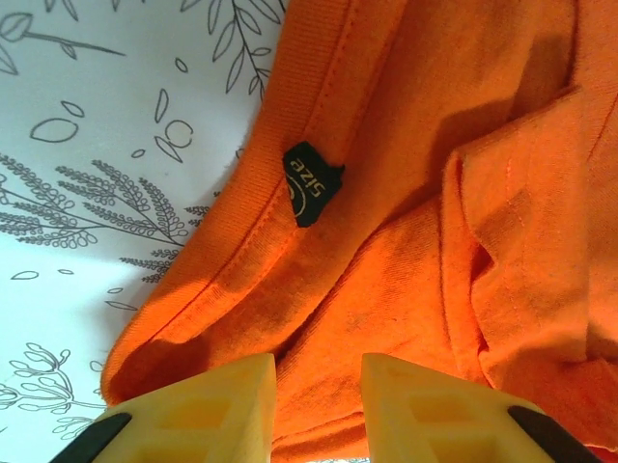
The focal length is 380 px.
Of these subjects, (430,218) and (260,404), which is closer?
(260,404)

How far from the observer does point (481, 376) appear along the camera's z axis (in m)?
0.143

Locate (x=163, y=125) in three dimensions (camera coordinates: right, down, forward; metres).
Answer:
(-0.031, -0.022, 0.078)

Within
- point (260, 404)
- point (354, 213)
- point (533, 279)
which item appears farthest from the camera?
point (533, 279)

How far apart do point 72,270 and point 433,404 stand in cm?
8.9

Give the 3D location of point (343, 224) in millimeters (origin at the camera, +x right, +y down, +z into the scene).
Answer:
(8, -2, 97)

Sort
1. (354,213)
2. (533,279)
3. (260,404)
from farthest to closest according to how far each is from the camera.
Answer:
(533,279) > (354,213) > (260,404)

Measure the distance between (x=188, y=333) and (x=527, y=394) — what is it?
0.134 m

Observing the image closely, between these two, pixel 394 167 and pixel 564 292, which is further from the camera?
pixel 564 292

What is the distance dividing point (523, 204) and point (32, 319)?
136 mm

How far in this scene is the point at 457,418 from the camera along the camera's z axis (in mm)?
69

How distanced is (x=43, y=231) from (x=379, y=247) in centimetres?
8.3

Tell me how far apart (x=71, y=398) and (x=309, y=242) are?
9.7 cm

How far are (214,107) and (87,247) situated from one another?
0.047 metres

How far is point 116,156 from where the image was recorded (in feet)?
0.262

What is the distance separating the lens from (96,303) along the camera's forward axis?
0.102 m

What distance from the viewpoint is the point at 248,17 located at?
0.231 feet

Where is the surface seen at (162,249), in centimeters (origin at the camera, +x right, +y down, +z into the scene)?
(-3.8, 0.4, 9.6)

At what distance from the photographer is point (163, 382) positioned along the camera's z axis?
0.364 ft

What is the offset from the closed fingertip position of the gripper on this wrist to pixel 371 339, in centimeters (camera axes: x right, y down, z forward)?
(1.7, 0.0, 2.8)

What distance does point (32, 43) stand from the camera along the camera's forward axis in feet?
0.215

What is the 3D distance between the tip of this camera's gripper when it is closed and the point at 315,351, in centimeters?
2.4

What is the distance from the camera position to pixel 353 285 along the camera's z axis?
0.110 metres

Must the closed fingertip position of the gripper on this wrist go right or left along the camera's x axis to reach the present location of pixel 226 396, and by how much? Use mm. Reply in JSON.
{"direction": "left", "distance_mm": 18}

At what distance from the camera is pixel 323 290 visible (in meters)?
0.105

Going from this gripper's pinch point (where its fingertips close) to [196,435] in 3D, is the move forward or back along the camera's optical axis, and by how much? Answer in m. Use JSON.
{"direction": "back", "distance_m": 0.036}
